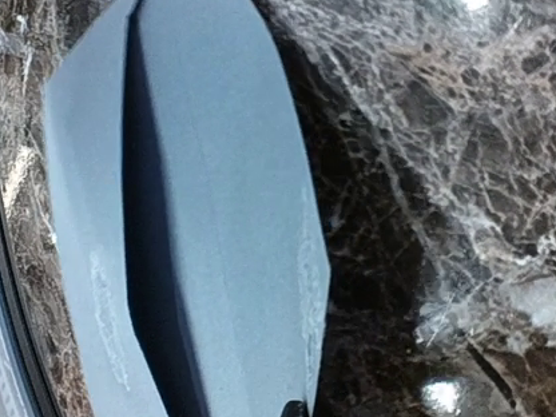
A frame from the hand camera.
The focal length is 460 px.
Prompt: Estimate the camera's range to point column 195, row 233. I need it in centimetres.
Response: Depth: 14.0 cm.

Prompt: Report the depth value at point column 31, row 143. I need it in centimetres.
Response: Estimated at 23.8 cm.

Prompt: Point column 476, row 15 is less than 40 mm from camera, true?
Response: No

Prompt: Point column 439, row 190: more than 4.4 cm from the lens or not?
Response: Yes

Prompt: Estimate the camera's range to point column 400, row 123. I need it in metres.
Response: Estimated at 0.096 m.

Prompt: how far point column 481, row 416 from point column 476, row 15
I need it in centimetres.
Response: They're about 8.6 cm apart.

